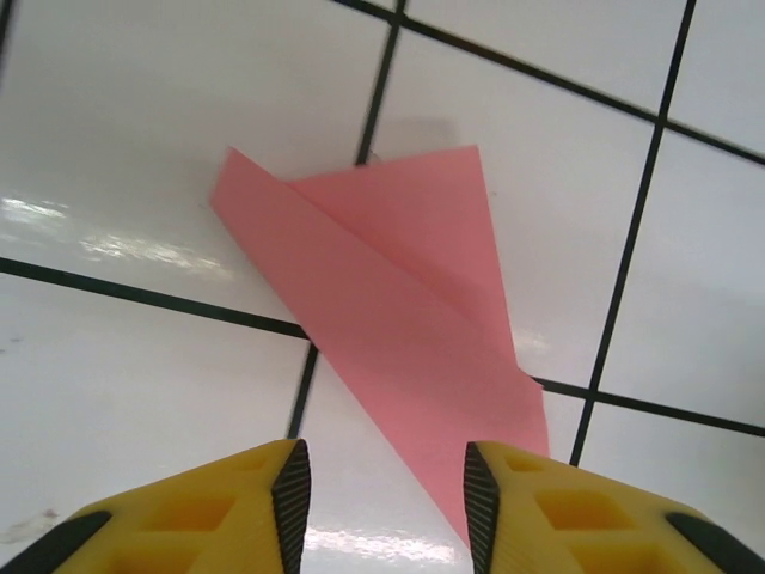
Straight-line range from the fingertips to the pink paper sheet located at (378, 254): 63 millimeters.
